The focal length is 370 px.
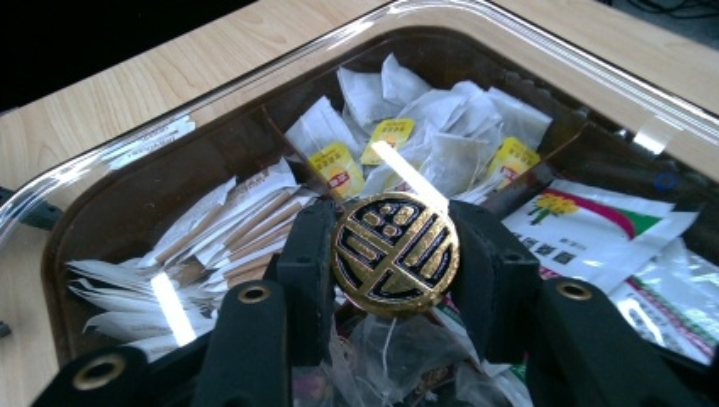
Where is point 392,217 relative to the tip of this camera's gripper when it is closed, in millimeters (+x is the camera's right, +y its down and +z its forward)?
(0, -3, -19)

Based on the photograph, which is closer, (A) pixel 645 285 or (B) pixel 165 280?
(A) pixel 645 285

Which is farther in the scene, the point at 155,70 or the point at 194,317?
the point at 155,70

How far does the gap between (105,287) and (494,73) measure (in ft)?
0.753

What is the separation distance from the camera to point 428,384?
129 millimetres

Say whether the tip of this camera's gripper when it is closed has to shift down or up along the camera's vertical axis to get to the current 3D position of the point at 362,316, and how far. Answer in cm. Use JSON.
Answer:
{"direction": "down", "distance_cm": 3.8}

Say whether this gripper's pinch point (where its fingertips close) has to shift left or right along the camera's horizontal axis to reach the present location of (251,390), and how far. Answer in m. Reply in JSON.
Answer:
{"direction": "left", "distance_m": 0.023}

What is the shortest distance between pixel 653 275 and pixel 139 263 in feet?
0.754

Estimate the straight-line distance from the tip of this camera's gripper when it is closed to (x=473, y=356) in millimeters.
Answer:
60

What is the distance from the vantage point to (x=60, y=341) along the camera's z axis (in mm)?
144

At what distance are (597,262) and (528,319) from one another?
0.100 metres

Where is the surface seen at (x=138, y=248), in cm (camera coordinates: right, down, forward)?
(-13.0, 2.7, 21.6)

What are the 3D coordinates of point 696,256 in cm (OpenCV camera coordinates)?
(14.8, 2.4, 16.1)

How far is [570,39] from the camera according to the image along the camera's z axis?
1.024 feet

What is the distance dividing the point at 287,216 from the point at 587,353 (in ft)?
0.512

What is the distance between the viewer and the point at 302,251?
76mm

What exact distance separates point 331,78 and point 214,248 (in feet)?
0.396

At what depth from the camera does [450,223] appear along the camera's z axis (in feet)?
0.297

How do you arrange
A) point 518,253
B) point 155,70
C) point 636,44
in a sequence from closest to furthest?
point 518,253
point 636,44
point 155,70

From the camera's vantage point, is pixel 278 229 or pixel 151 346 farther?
pixel 278 229

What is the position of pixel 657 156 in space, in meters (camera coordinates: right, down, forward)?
(0.133, -0.021, 0.163)

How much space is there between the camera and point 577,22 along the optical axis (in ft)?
1.069

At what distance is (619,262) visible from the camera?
146 millimetres

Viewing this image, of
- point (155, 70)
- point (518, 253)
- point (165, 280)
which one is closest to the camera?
point (518, 253)

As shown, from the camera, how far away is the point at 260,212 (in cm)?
19.2

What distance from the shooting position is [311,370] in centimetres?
13.5

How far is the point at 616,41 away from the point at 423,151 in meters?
0.244
